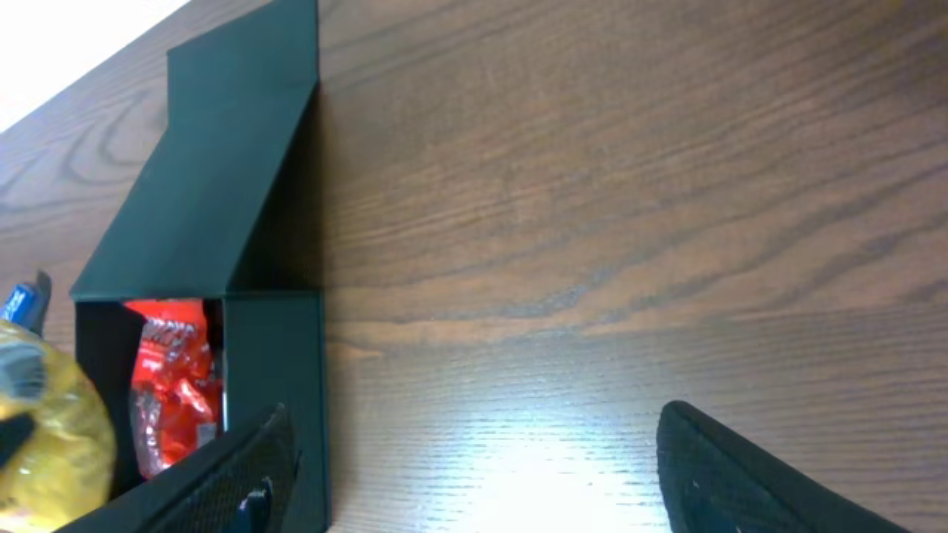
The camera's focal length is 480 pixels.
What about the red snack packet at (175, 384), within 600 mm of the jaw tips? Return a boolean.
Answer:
True
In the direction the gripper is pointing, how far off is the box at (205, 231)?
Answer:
241 mm.
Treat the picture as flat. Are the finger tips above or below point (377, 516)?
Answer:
Above.
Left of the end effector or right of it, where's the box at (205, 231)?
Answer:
Left.
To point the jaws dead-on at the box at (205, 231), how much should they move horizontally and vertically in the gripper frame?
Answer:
Left 187 mm; down 47 mm.
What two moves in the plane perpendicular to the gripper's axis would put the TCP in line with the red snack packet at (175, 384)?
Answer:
Left 229 mm; down 167 mm.
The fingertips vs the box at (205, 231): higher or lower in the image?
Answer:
Lower.
